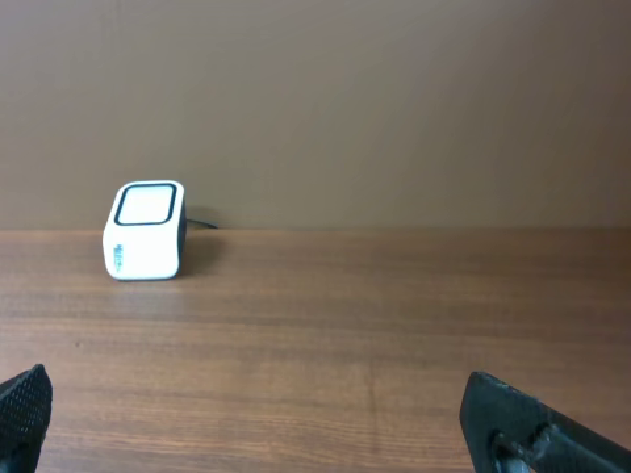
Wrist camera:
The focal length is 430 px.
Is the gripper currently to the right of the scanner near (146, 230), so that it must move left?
Yes
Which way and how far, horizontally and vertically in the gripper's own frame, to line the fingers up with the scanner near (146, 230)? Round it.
Left: 0.13 metres and down: 0.13 metres
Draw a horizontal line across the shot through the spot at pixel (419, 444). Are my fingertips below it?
No
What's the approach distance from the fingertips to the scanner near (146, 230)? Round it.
~0.39 metres
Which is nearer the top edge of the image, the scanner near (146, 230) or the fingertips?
The scanner near (146, 230)
